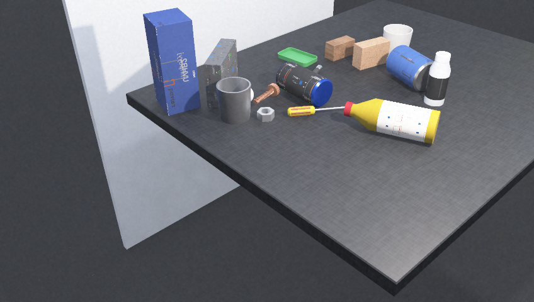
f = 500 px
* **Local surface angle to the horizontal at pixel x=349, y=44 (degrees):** 89
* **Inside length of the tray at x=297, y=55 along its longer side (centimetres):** 9
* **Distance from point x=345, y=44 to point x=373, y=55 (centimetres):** 8
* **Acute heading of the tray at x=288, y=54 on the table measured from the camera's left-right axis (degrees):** 42
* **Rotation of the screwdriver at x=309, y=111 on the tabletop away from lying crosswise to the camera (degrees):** 8
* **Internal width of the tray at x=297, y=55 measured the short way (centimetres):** 5
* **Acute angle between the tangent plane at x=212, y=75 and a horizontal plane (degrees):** 90
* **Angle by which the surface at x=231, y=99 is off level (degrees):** 88
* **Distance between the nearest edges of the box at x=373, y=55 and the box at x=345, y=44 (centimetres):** 5
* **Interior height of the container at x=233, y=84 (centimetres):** 7
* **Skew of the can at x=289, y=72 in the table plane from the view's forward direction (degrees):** 39
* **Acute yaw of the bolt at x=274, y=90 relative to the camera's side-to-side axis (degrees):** 53
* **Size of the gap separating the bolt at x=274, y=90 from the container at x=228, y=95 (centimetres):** 2
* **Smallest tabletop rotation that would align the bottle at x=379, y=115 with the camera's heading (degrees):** 65
